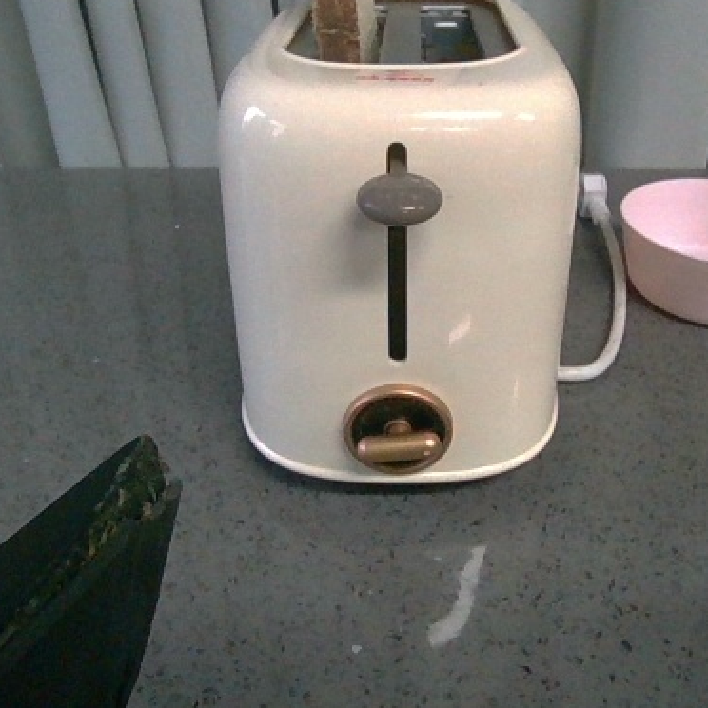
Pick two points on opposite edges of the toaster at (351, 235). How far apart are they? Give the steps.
Physical size ≈ 11.6 cm
Endpoints: (227, 235), (571, 235)
Size in the image = 571 − 227 = 344 px
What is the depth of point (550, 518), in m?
0.291
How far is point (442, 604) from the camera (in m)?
0.258
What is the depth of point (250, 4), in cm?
54.5
